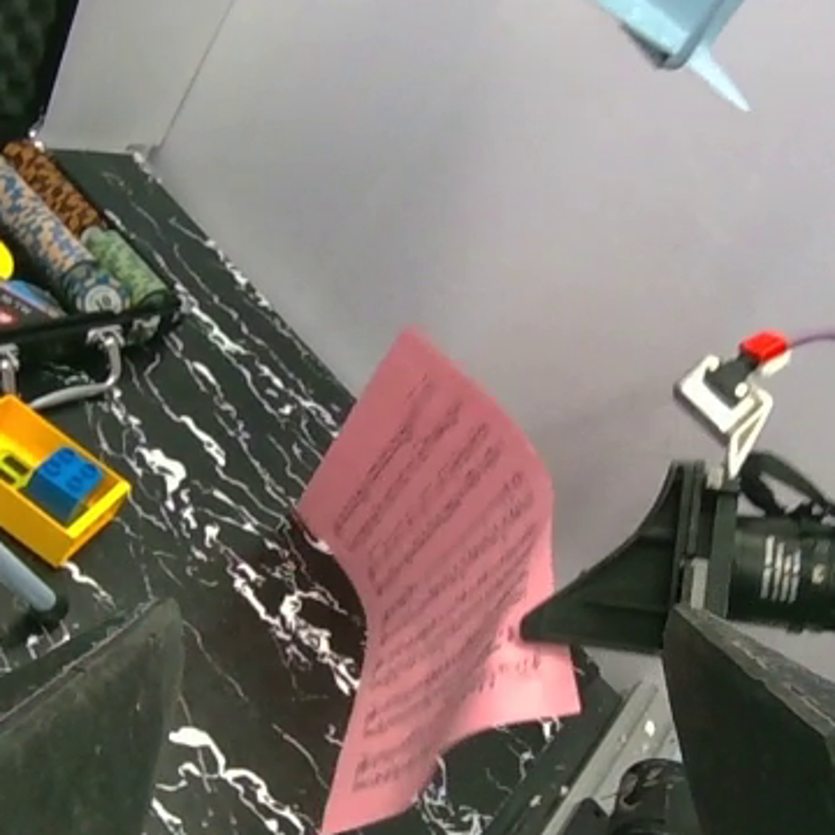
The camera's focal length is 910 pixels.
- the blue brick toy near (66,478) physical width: 3 centimetres
